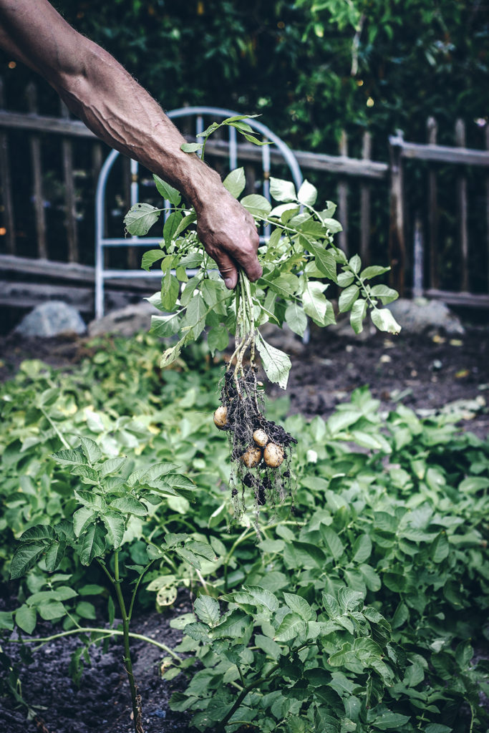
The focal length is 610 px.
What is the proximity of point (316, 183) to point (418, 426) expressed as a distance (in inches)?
149

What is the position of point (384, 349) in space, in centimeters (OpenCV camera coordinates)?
(103, -12, 450)

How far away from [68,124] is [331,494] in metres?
4.65

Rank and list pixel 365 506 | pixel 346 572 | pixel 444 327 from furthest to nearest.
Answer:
pixel 444 327 > pixel 365 506 > pixel 346 572

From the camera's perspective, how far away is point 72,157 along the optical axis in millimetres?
5293

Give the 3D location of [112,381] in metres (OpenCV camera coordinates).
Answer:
(-0.67, 0.08, 3.12)

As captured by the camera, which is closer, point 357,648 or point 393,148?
point 357,648

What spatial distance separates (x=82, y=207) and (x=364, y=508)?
15.9 ft

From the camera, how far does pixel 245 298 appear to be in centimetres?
114

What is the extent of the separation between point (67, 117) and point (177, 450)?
4375 millimetres

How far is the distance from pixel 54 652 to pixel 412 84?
5.68m

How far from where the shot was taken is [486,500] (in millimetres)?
1729

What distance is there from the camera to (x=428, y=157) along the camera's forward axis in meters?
5.25

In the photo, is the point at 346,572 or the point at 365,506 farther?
the point at 365,506

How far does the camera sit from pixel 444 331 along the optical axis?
484 cm

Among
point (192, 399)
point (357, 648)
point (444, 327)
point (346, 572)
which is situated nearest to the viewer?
point (357, 648)

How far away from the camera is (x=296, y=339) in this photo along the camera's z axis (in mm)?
4809

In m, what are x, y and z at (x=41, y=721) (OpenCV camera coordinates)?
(-0.42, 0.73, 1.25)

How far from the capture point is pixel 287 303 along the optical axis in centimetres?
136

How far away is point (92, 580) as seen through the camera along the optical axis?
5.20 feet

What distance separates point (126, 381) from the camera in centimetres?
309

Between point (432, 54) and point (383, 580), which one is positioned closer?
point (383, 580)

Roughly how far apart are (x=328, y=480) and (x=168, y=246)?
84 cm
